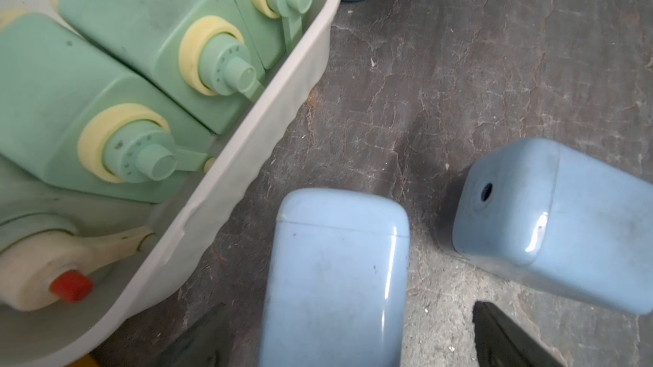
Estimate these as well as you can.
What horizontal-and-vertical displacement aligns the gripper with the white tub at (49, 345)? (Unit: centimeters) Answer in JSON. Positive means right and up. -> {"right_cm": -11.4, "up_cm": -0.9}
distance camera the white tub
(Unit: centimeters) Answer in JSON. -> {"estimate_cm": 9.6}
